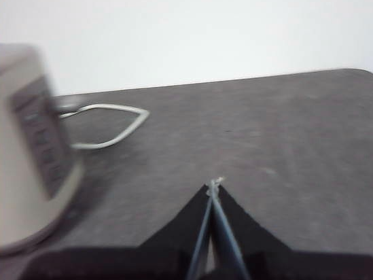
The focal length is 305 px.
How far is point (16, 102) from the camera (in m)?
0.263
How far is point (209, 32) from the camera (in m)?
0.699
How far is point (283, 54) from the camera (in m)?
0.732
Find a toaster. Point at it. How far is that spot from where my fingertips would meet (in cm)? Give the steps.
Where the fingertips would meet: at (217, 190), depth ≈ 13.4 cm
Toaster: at (28, 145), depth ≈ 27.5 cm
Forward = object depth - fingertip depth = 27.5 - 13.4 = 14.1 cm
Right of the fingertips ≈ -16.8 cm
Down from the fingertips ≈ -1.3 cm
Total distance = sqrt(forward^2 + right^2 + down^2) = sqrt(14.1^2 + (-16.8)^2 + (-1.3)^2) = 22.0 cm
